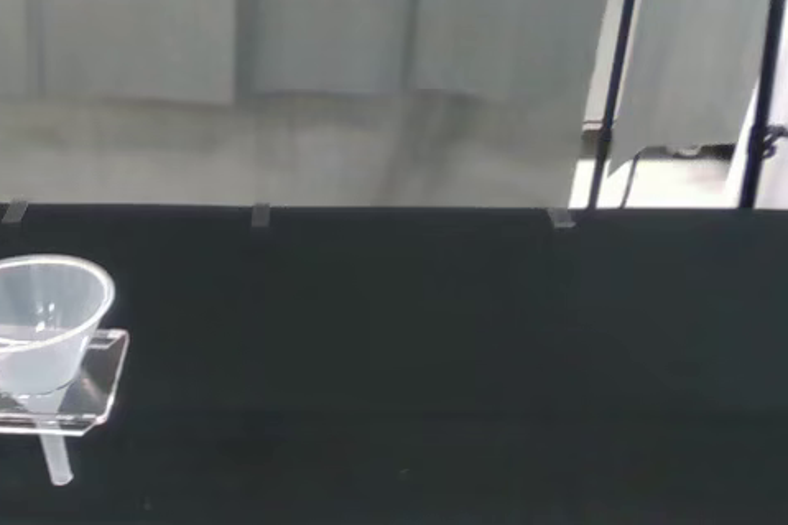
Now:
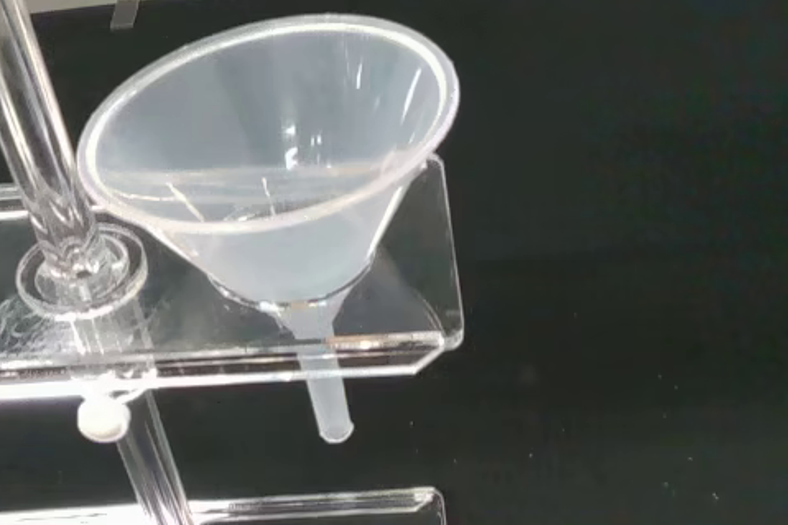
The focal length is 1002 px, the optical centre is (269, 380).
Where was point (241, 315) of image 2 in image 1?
[3, 399]
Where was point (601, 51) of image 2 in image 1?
[340, 278]
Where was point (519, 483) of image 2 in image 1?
out of view
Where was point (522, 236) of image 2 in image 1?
[252, 392]
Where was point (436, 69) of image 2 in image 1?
[105, 290]
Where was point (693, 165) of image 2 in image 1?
[374, 360]
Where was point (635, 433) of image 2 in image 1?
[284, 521]
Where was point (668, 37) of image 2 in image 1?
[386, 273]
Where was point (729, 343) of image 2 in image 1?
[358, 472]
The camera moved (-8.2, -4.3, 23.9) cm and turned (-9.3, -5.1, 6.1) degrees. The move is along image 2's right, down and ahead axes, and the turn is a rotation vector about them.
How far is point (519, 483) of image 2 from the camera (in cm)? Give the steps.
Match in image 1: out of view, so can't triangulate
Depth by eye ≈ 42.2 cm
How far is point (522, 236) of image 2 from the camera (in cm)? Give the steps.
Match in image 1: (252, 392)
Lens distortion: small
Without the rotation = (252, 392) rotated by (9.3, 5.1, -6.1) degrees = (334, 225)
Shift in x = 334 - 522 = -188 px
Pixels from centre = 334 - 269 = 65 px
Depth = (focal length × move right - pixels from centre × move ahead) / shift = (1002 × (-8.2) - 65 × 23.9) / (-188) = (-8216.4 - 1553.5) / (-188) = -9769.9 / (-188) = 52.0 cm
